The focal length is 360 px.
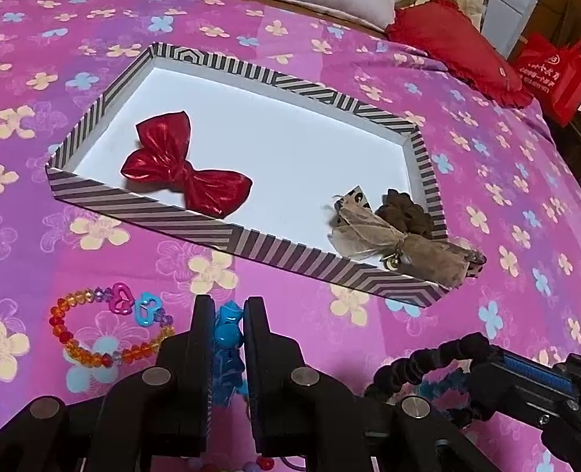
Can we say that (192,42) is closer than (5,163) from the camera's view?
No

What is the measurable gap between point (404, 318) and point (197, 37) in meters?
0.46

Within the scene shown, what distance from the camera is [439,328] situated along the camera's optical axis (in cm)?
29.1

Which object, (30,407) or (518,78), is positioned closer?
(30,407)

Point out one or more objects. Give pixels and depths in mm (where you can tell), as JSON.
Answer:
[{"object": "orange bead bracelet", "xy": [108, 326]}, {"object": "red bow", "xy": [187, 172], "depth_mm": 269}, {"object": "black hair tie", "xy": [419, 367]}, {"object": "brown scrunchie", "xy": [410, 212], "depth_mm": 327}, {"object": "beige bow", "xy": [383, 238], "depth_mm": 288}, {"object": "striped shallow box", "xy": [137, 206], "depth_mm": 232}]

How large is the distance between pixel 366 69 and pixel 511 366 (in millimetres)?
529

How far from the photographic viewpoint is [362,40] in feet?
2.05

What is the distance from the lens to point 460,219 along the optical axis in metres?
0.39

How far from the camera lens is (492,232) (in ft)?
1.32

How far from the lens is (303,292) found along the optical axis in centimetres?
26.8

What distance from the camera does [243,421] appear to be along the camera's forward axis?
200mm

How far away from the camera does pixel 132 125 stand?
0.31 meters

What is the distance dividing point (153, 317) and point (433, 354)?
16.8cm

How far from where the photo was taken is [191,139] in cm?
32.1

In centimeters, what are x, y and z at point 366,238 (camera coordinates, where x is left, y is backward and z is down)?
(-6.1, -28.8, 0.2)

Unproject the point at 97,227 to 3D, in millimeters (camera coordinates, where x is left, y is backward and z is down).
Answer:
(142, -241, -6)

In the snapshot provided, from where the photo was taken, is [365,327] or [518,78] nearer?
[365,327]
